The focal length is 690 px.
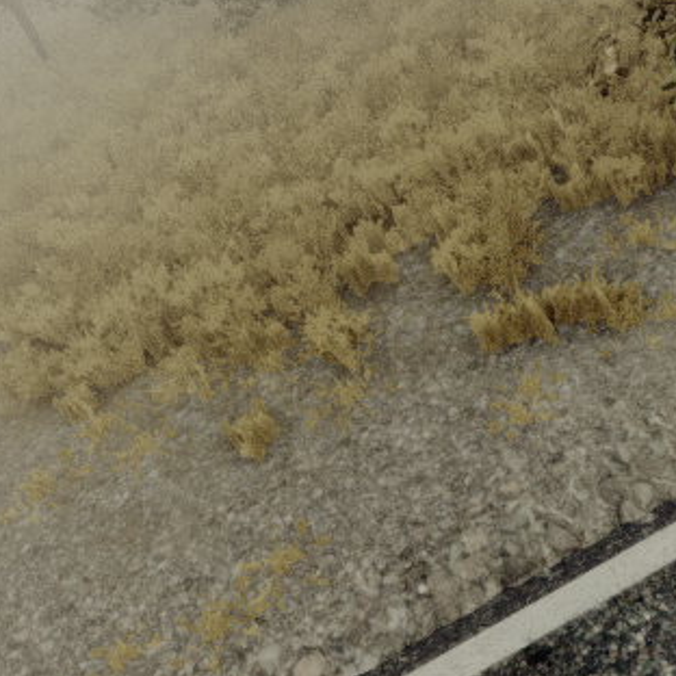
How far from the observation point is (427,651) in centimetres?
325

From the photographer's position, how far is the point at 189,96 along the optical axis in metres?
11.3

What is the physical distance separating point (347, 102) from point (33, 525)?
19.4 feet

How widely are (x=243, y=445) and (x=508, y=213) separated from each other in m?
2.68

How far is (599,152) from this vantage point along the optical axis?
5.53m

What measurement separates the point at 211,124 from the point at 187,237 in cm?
324

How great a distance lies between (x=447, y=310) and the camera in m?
5.17

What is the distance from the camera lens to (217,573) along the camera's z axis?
4.25 m

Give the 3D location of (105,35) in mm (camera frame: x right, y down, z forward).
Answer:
(-5160, -6830, 16198)

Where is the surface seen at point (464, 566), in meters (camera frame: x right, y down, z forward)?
(0.68, 1.20, 3.59)

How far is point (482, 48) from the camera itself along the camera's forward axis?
860 centimetres

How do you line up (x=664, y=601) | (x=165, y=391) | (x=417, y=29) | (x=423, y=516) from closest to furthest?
(x=664, y=601) < (x=423, y=516) < (x=165, y=391) < (x=417, y=29)

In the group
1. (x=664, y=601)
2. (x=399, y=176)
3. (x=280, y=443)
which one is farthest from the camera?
(x=399, y=176)

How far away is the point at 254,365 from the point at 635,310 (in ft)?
9.34

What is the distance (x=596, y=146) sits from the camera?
216 inches

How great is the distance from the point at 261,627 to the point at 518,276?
2.88m

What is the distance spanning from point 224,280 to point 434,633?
11.6 ft

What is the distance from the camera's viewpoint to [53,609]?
458 centimetres

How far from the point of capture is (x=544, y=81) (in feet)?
22.0

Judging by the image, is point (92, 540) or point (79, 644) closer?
point (79, 644)

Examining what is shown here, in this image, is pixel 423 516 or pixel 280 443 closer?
pixel 423 516

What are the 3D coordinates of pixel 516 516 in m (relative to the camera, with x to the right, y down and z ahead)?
(0.98, 0.97, 3.68)

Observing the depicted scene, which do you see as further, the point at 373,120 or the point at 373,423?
the point at 373,120
